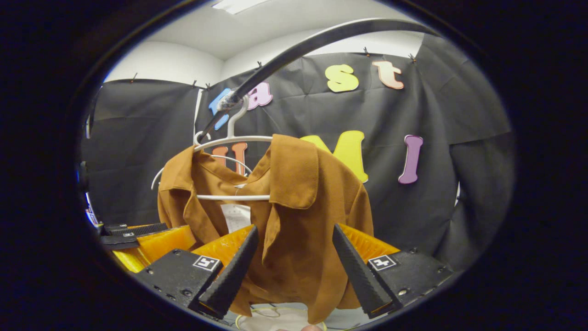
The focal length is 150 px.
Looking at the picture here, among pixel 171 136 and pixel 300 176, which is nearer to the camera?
pixel 300 176

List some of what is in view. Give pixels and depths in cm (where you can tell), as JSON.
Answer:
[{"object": "shirt", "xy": [299, 229], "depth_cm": 19.6}, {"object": "rail", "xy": [299, 48]}, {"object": "hanger", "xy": [232, 138]}]

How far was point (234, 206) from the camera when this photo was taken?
0.708ft

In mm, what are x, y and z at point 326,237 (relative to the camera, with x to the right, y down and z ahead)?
(45, 111, 187)

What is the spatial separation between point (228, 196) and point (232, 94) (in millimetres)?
185

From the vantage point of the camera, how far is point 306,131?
2.561ft

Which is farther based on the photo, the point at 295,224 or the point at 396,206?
the point at 396,206

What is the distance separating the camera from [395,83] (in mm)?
612

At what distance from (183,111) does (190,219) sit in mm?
1084

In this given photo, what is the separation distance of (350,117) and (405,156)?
38.7 cm

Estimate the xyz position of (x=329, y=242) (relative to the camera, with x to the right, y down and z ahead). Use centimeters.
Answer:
(4.9, 12.0, 18.4)

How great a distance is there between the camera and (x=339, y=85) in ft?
2.425

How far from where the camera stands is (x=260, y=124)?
86.0 centimetres

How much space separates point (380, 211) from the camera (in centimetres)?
67.5

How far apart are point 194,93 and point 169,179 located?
1.163 metres

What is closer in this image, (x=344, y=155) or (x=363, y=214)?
(x=363, y=214)

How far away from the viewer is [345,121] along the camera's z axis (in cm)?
72.6

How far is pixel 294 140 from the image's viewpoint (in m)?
0.199
